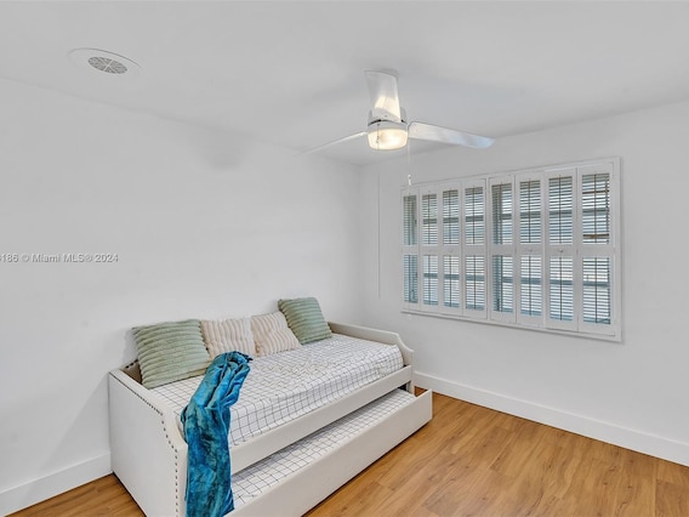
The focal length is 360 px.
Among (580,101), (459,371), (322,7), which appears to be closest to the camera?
(322,7)

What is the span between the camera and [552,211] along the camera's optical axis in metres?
2.96

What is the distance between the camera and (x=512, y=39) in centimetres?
170

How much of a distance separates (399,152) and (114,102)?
2496 millimetres

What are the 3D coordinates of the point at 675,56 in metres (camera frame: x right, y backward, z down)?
(1.70, -1.84, -1.04)

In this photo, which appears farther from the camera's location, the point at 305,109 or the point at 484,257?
the point at 484,257

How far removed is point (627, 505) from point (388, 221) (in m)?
2.99

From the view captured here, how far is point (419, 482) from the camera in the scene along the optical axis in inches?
90.1

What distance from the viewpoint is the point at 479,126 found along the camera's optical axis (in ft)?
9.63

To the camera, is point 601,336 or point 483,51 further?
point 601,336

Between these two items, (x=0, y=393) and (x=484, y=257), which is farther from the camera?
(x=484, y=257)

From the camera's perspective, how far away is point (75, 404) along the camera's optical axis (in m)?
2.31

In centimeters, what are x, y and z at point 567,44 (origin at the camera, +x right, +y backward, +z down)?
(108, -173, -104)

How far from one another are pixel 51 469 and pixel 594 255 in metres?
3.96

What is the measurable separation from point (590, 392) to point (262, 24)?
3325 millimetres

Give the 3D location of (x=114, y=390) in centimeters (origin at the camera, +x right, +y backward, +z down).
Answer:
(-146, -232, 83)

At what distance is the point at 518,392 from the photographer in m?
3.19

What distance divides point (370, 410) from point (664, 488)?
6.14 feet

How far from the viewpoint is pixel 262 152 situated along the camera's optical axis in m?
3.37

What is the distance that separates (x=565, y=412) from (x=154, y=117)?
393 cm

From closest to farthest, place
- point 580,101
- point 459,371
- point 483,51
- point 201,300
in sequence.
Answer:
point 483,51
point 580,101
point 201,300
point 459,371

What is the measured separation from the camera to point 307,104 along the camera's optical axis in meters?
2.49

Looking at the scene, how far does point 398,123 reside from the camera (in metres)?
2.01
